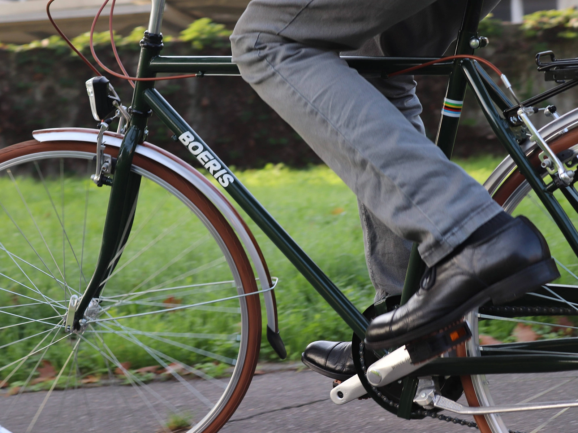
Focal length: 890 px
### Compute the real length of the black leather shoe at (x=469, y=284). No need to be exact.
0.3 metres.

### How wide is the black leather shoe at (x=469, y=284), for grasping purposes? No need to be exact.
0.1 metres.

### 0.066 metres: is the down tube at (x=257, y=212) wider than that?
No.

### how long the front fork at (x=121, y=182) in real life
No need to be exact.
0.6 metres.

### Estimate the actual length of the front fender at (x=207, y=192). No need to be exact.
0.6 metres.

